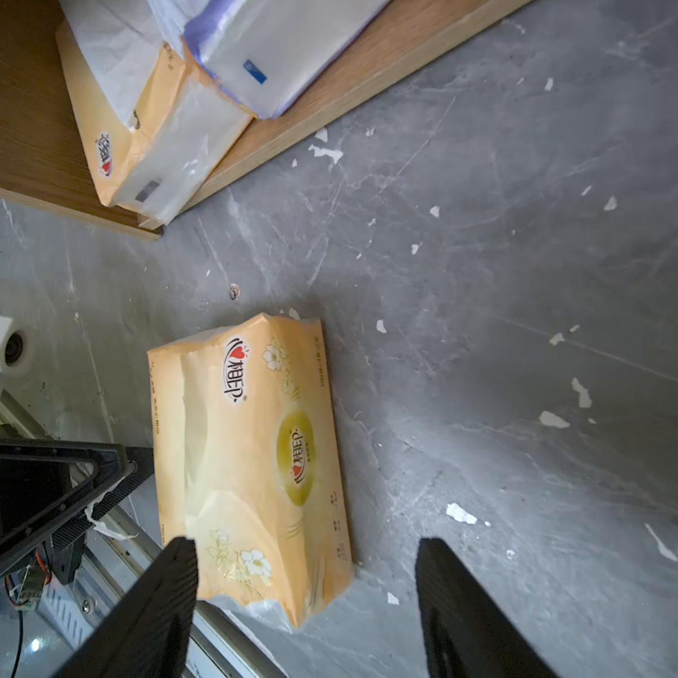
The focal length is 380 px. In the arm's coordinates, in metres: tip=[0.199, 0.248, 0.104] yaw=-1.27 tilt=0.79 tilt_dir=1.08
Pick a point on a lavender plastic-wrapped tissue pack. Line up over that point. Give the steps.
Lavender plastic-wrapped tissue pack: pixel (264, 46)
Where the gripper would land: (424, 473)
Error right in the image ≈ -0.048 m
Error up in the image ≈ 0.173 m
Image right, in the arm's axes = (cos(yaw), sin(yaw)) = (cos(-1.27), sin(-1.27)) = (0.296, -0.955)
Image up, in the arm's axes = (-sin(yaw), cos(yaw)) = (0.955, 0.296)
Move = error right × image right + error up × image up = -0.048 × (0.296, -0.955) + 0.173 × (0.955, 0.296) = (0.151, 0.097) m
New position = tip + move = (0.199, 0.248) + (0.151, 0.097) = (0.350, 0.345) m
Distance to move = √(0.151² + 0.097²) = 0.179 m
Lined up before the move (within 0.02 m)? 0.179 ≥ 0.02, so no
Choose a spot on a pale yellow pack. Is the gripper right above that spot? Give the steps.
Pale yellow pack: pixel (245, 446)
Where the gripper would land: (424, 473)
Error right in the image ≈ -0.062 m
Error up in the image ≈ 0.013 m
Image right, in the arm's axes = (cos(yaw), sin(yaw)) = (cos(-1.27), sin(-1.27)) = (0.296, -0.955)
Image up, in the arm's axes = (-sin(yaw), cos(yaw)) = (0.955, 0.296)
Move = error right × image right + error up × image up = -0.062 × (0.296, -0.955) + 0.013 × (0.955, 0.296) = (-0.006, 0.063) m
New position = tip + move = (0.199, 0.248) + (-0.006, 0.063) = (0.193, 0.311) m
Distance to move = √((-0.006)² + 0.063²) = 0.063 m
Lined up (within 0.02 m)? 0.063 ≥ 0.02, so no
